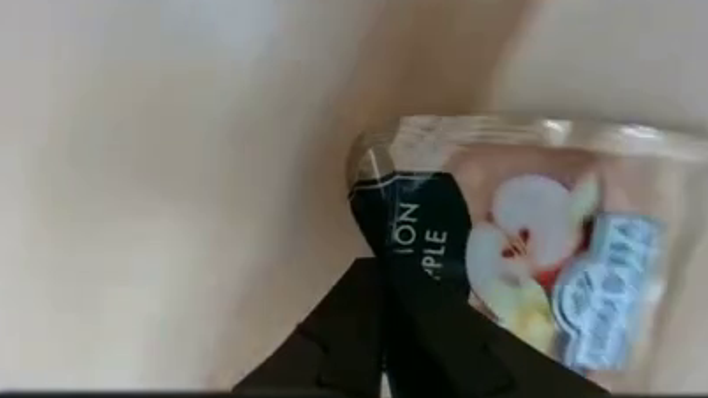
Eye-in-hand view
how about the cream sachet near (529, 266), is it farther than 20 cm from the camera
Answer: No
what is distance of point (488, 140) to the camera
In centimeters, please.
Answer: The range from the camera to point (488, 140) is 9.9 cm.
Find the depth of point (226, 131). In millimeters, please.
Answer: Measured from the camera, point (226, 131) is 100 mm away.
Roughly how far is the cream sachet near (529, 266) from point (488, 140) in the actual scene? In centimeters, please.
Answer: Between the cream sachet near (529, 266) and point (488, 140), the distance is 2.5 cm.
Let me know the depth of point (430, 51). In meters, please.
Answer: In camera coordinates, point (430, 51) has a depth of 0.093 m.
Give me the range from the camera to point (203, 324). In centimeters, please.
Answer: Point (203, 324) has a depth from the camera of 11.6 cm.
